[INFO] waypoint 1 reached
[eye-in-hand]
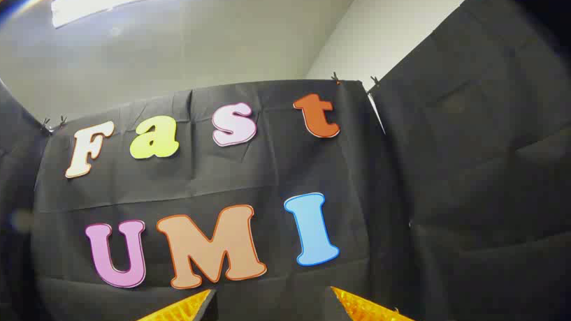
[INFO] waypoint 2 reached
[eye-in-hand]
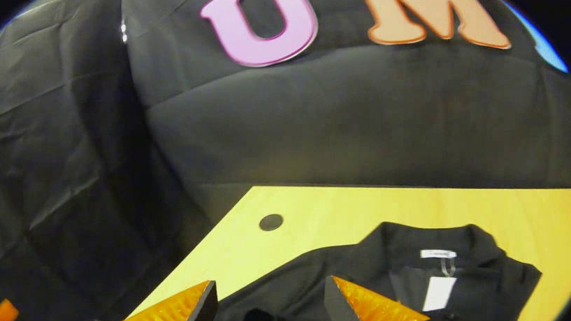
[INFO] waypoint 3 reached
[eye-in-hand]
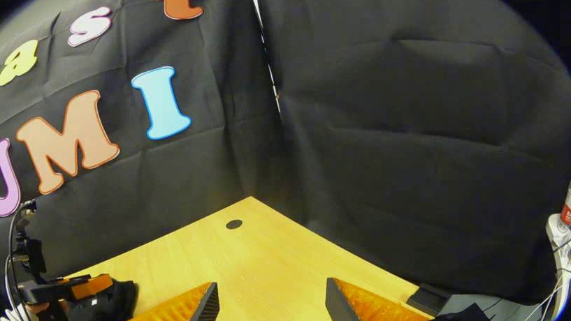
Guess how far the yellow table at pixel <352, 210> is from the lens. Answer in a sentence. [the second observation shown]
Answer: It's roughly 39.8 centimetres from the lens.
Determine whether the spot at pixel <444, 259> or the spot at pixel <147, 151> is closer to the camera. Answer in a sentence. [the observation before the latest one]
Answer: The spot at pixel <444, 259> is nearer.
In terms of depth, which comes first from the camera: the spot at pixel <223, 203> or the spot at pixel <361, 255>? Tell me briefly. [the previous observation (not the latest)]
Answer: Should be the spot at pixel <361, 255>.
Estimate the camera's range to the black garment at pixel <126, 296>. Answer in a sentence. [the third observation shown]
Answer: Its depth is about 35.9 centimetres.
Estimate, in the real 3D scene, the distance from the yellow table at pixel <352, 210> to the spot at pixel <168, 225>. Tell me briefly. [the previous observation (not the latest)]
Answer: roughly 76.2 centimetres
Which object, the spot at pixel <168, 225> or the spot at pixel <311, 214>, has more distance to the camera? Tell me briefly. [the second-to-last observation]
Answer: Farther: the spot at pixel <168, 225>
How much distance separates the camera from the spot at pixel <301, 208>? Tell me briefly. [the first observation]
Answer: Roughly 87.8 centimetres from the viewpoint.
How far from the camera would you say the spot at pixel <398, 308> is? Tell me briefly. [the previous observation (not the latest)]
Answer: 8.4 centimetres from the camera.
